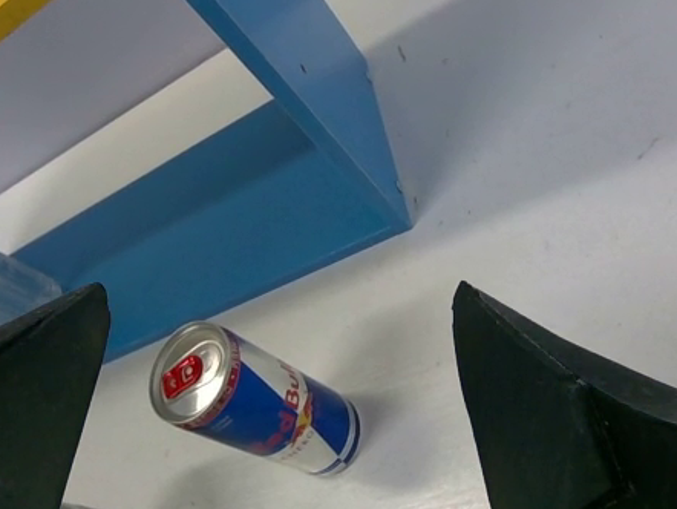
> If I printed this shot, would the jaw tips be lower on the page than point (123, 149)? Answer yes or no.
Yes
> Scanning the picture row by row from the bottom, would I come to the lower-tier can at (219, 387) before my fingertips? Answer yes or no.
Yes
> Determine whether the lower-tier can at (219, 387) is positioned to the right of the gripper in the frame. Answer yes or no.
No
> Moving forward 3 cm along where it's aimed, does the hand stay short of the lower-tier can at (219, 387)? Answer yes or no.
Yes
